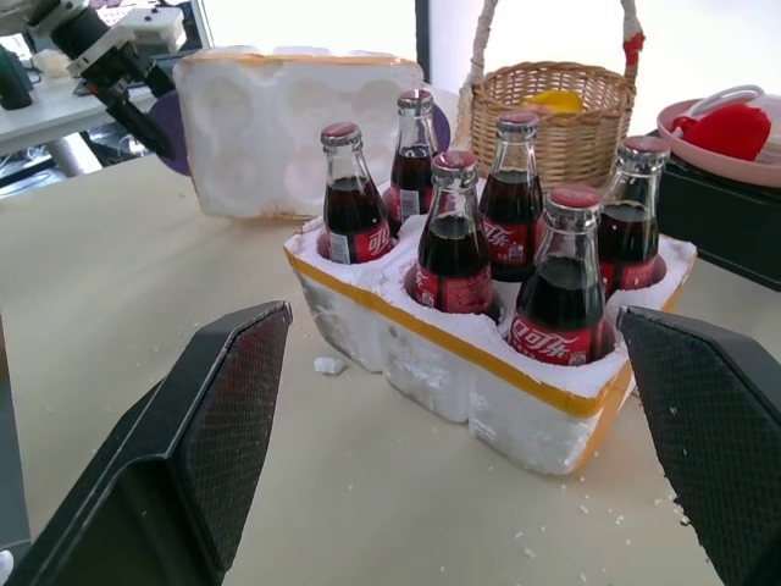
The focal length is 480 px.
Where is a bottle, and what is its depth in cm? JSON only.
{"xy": [354, 210], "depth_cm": 33.5}
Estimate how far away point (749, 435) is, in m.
0.06
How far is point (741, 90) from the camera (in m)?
0.47
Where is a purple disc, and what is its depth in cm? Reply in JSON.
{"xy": [166, 110], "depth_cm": 49.3}
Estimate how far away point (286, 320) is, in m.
0.10
